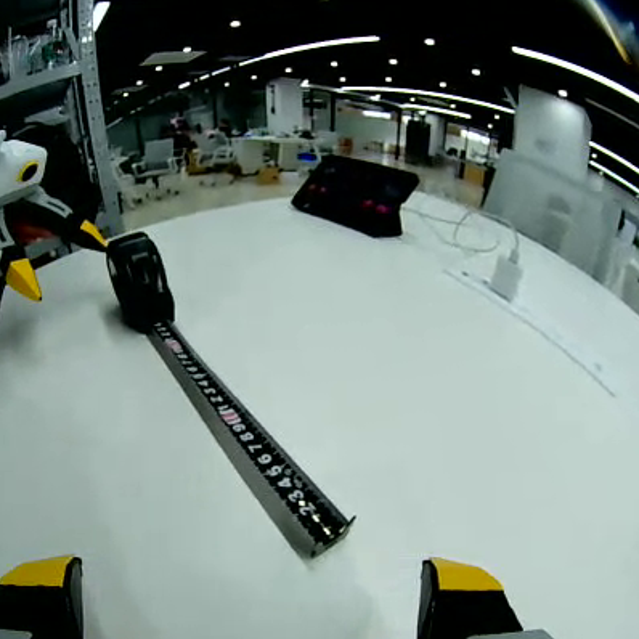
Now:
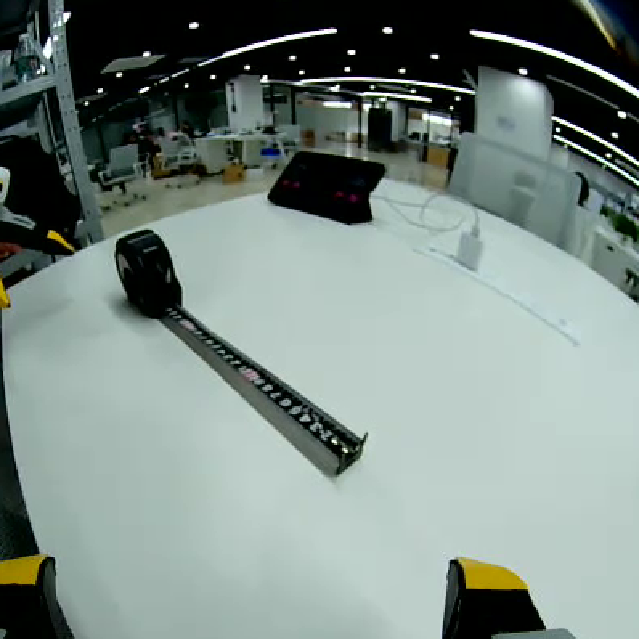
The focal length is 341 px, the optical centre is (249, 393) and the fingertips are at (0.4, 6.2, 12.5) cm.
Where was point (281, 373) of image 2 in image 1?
[266, 417]
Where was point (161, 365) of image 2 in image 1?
[135, 391]
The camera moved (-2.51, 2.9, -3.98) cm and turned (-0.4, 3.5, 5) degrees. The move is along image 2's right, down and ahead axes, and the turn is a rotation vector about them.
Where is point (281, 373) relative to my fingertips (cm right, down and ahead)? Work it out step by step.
Same point in image 1: (266, 417)
Lens distortion: small
Without the rotation = (266, 417) rotated by (0.4, -3.5, -5) degrees = (247, 414)
Parallax in y = 414 − 373 = 41 px
Pixels from centre = 414 − 393 = 21 px
Depth = (focal length × move down − pixels from centre × move ahead) / parallax = (341 × 2.9 − 21 × (-3.98)) / 41 = (988.9 − (-83.58)) / 41 = 1072.48 / 41 = 26.2 cm
Right of the camera = (x − centre x) × depth / focal length = (281 − 249) × 26.2 / 341 = 2.5 cm
Down from the camera = (y − centre y) × depth / focal length = (373 − 393) × 26.2 / 341 = -1.5 cm
From the fingertips = (right, down, depth) − fingertips = (2.5, -1.5, 26.2) − (0.4, 6.2, 12.5) = (2.1, -7.7, 13.7) cm
If I closed now, would that point be between the fingertips? no
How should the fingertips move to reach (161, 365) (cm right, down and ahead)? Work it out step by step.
Same point in image 1: (135, 391)
Lens distortion: small
Without the rotation = (135, 391) rotated by (0.4, -3.5, -5) degrees = (112, 400)
Parallax in x = 112 − 161 = -49 px
Pixels from centre = 112 − 249 = -137 px
Depth = (focal length × move right − pixels from centre × move ahead) / parallax = (341 × (-2.51) − (-137) × (-3.98)) / (-49) = (-855.91 − 545.26) / (-49) = -1401.17 / (-49) = 28.6 cm
Right of the camera ≈ -7.6 cm
Down from the camera ≈ -2.5 cm
From the fingertips = (right, down, depth) − fingertips = (-7.6, -2.5, 28.6) − (0.4, 6.2, 12.5) = (-8.0, -8.7, 16.1) cm
If I closed now, would that point be between the fingertips? no
